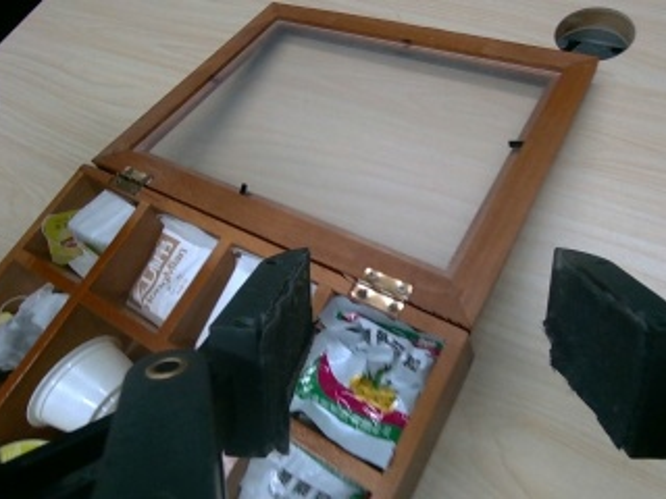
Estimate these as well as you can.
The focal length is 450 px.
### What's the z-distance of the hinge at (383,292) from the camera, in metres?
0.199 metres

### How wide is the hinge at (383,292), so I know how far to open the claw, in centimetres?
1.6 centimetres

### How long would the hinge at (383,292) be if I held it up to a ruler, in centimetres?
2.4 centimetres

